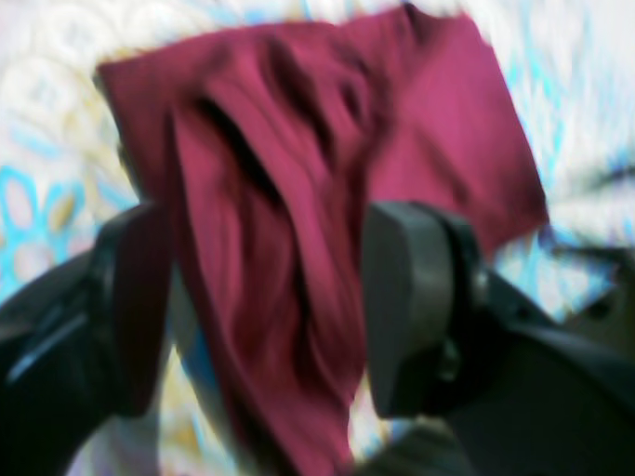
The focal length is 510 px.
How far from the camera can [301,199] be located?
9.56 inches

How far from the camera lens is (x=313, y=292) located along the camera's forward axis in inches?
9.64

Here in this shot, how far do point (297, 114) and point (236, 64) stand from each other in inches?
1.46

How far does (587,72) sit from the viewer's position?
1.540 ft

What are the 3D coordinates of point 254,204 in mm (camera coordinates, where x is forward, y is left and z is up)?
(236, 30, 15)

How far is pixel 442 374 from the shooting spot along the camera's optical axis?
89 millimetres

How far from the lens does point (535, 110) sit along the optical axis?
1.367ft

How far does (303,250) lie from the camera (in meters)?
0.241

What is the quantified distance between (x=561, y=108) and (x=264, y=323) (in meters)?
0.338

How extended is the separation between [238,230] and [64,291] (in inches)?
5.88

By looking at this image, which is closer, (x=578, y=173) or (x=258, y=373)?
(x=258, y=373)

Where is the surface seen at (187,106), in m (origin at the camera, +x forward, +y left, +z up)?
(0.220, 0.057, 0.057)

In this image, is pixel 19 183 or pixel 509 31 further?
pixel 509 31

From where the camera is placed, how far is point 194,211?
0.705 ft

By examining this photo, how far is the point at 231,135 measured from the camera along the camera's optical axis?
0.232 m

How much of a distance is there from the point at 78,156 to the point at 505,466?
19.1 cm

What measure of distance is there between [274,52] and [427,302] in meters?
0.195

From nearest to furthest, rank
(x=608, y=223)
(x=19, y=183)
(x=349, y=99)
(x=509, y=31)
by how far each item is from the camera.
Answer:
(x=19, y=183), (x=349, y=99), (x=509, y=31), (x=608, y=223)

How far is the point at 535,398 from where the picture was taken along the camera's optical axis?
0.245 ft

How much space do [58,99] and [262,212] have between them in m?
0.098

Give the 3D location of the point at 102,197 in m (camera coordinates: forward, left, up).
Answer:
(0.209, 0.091, 0.017)

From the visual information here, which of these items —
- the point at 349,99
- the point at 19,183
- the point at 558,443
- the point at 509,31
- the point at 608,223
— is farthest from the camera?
the point at 608,223

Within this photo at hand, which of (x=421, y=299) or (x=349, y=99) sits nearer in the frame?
(x=421, y=299)
